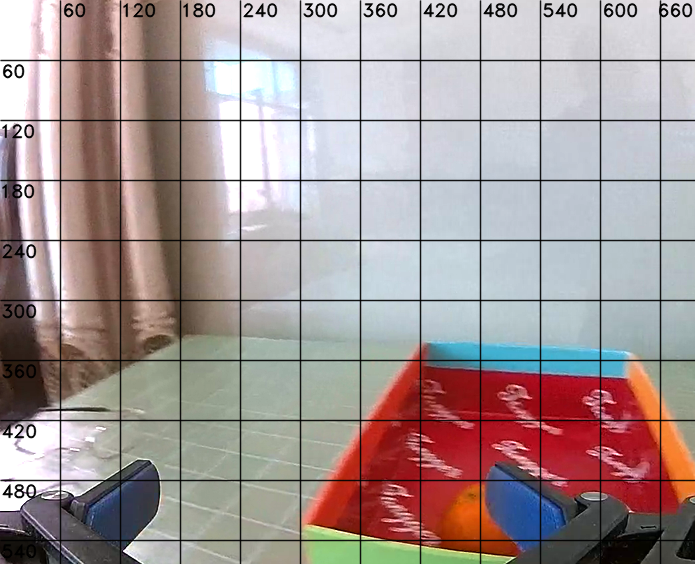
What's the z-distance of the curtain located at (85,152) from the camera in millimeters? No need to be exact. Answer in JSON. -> {"answer_mm": 602}
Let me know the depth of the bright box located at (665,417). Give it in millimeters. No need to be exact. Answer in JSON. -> {"answer_mm": 223}
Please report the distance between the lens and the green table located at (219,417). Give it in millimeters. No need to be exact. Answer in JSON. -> {"answer_mm": 391}
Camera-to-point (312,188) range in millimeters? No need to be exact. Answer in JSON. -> {"answer_mm": 606}
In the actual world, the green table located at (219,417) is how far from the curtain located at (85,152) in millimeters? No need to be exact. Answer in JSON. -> {"answer_mm": 441}
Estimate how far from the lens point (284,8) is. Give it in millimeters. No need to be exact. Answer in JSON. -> {"answer_mm": 577}
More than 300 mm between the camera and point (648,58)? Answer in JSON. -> {"answer": true}
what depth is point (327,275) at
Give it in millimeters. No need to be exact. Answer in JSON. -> {"answer_mm": 617}
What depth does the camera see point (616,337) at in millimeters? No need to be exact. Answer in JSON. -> {"answer_mm": 496}
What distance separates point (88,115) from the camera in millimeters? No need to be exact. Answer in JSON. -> {"answer_mm": 599}
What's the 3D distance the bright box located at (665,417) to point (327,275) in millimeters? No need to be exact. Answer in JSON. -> {"answer_mm": 447}
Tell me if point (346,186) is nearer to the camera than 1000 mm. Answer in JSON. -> {"answer": true}
